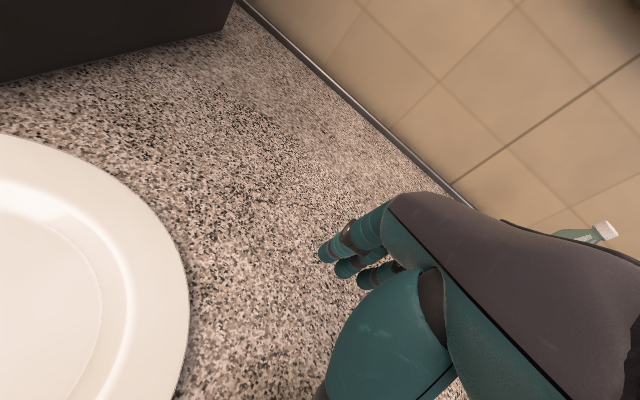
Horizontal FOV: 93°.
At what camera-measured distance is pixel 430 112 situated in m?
0.581

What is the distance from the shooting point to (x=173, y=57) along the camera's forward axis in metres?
0.386

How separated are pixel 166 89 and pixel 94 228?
7.80 inches

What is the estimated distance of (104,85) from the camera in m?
0.304

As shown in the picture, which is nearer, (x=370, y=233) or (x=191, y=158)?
(x=370, y=233)

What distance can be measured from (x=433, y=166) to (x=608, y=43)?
1.018 feet

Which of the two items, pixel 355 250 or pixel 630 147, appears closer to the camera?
pixel 355 250

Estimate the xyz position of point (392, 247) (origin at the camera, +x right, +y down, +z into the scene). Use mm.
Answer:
(26, 17, 110)

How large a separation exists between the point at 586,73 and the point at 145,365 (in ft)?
2.177

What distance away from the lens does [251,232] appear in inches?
12.13

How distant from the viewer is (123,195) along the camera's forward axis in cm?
23.7

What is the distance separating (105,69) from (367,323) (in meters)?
0.371

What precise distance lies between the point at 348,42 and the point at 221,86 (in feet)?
0.897

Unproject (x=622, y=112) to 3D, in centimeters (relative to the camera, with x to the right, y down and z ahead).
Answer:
(48.1, -13.9, 48.6)

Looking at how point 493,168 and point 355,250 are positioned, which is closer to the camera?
point 355,250

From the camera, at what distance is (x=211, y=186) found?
1.020 feet

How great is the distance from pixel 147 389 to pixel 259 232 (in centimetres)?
15.9

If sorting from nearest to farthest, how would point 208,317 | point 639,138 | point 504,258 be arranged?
point 504,258 → point 208,317 → point 639,138

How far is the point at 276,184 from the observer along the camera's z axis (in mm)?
367

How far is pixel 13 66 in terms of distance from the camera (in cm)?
24.1

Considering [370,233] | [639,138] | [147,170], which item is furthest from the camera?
[639,138]

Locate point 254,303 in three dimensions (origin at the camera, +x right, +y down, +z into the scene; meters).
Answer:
(-0.058, 0.091, 0.269)

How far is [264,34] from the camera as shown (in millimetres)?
567
